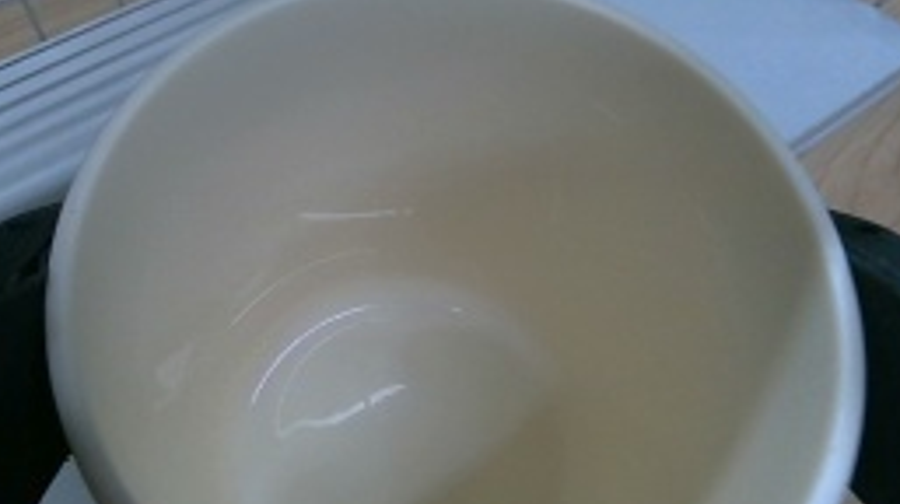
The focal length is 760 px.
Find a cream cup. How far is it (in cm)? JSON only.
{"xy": [450, 299], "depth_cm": 12.3}
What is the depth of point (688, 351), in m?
0.091
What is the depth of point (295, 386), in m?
0.116
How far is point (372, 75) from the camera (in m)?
0.099
